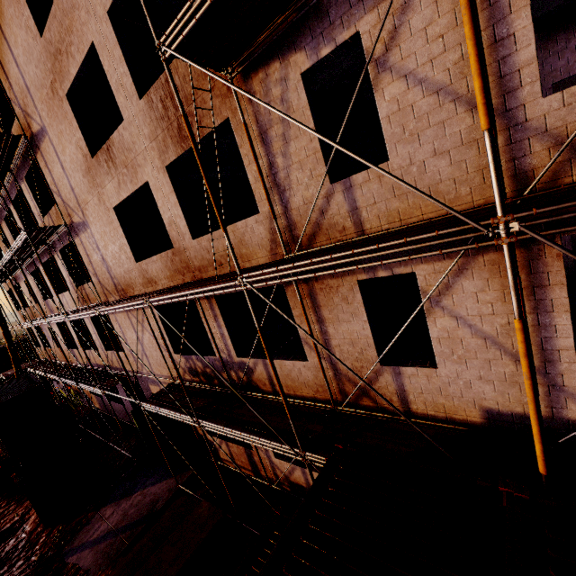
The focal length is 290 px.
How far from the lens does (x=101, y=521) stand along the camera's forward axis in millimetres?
11789

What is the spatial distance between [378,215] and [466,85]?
213cm

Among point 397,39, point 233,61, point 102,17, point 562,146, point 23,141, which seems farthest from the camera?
point 23,141

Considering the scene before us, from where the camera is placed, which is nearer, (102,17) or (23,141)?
(102,17)

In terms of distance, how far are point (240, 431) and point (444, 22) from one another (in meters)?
8.85

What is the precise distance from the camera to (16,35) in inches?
419

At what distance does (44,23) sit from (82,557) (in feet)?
62.2

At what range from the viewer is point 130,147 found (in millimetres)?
8930

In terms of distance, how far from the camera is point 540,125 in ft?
12.2

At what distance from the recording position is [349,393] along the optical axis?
23.5 feet

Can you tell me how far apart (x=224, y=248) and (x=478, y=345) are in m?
6.27

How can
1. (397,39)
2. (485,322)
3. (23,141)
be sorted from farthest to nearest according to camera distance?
(23,141) > (485,322) > (397,39)

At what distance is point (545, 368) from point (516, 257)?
1964mm

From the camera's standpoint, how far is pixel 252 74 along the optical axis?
5.79 meters

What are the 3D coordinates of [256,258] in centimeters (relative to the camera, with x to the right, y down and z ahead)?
(-80, -76, 744)

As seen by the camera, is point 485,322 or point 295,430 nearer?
point 485,322

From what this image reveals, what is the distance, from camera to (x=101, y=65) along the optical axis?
9938 millimetres

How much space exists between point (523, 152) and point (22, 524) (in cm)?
2237

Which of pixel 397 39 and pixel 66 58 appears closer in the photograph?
pixel 397 39

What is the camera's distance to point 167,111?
750 centimetres

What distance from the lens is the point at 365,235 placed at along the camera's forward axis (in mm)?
5320

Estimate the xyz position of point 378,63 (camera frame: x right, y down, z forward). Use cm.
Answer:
(142, -352, 452)

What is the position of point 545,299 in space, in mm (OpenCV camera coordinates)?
(3854, 168, 4305)
